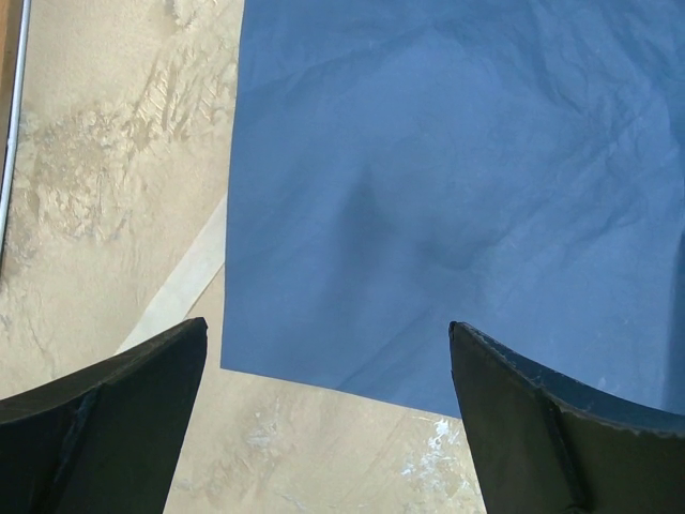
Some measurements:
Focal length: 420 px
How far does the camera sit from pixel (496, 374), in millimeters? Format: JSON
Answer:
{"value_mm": 103}
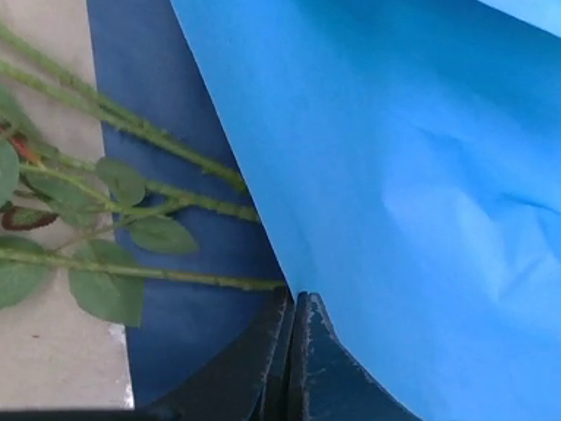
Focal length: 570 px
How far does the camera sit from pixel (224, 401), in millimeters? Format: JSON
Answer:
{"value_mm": 79}
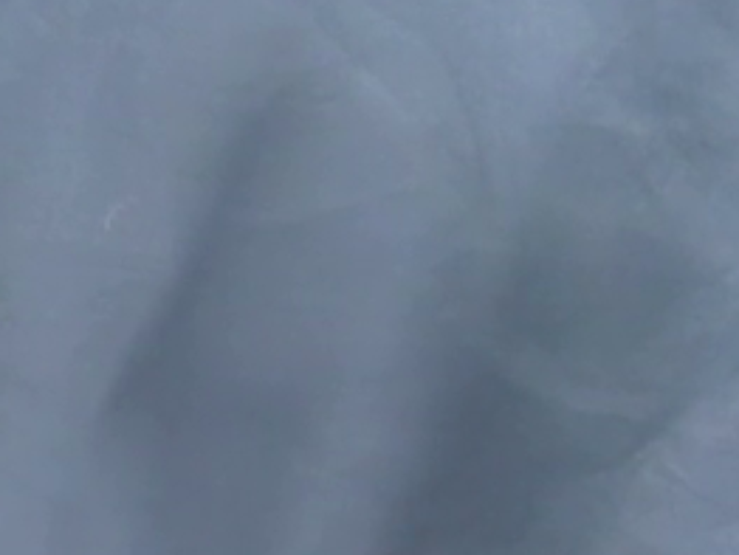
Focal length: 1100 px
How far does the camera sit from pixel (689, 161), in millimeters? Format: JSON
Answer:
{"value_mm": 185}
